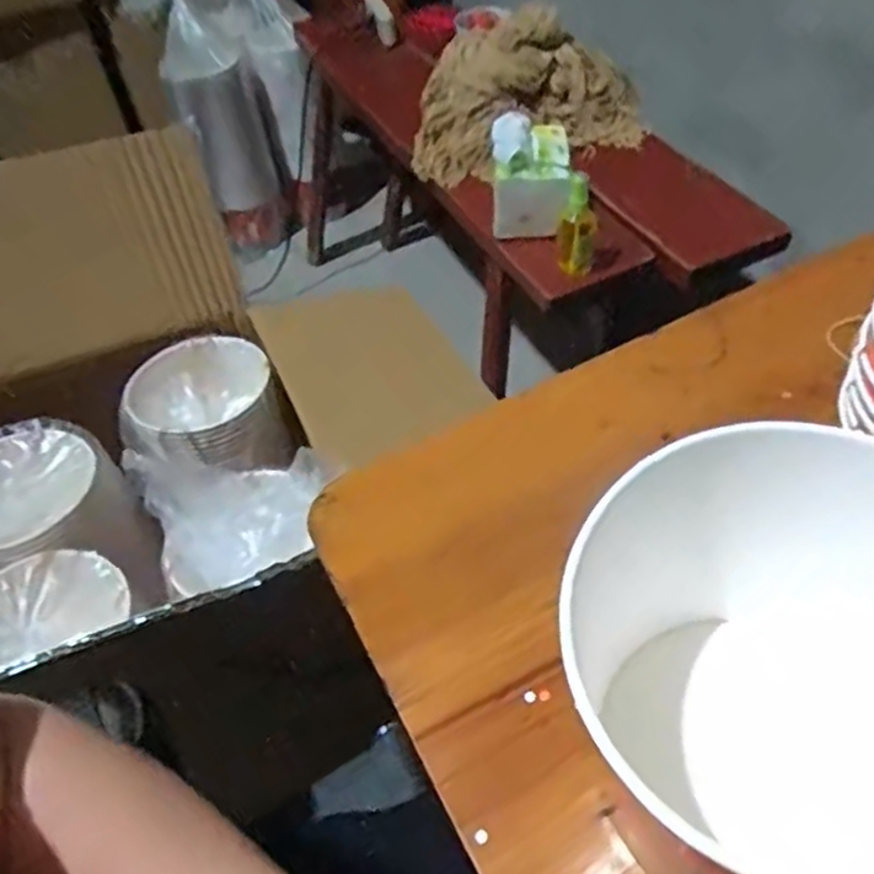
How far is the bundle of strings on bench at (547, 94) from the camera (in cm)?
110.6
